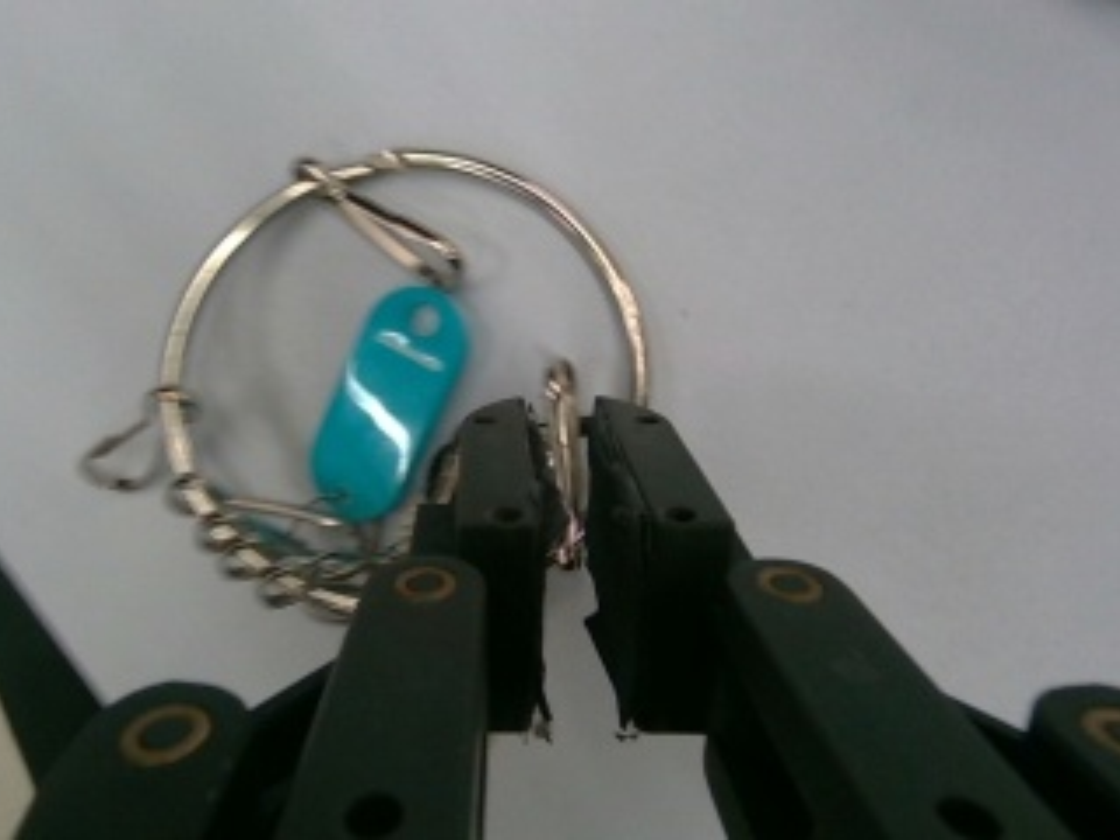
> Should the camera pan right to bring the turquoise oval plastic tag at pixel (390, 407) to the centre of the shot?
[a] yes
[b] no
b
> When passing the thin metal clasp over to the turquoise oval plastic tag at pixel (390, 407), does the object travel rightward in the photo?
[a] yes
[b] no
b
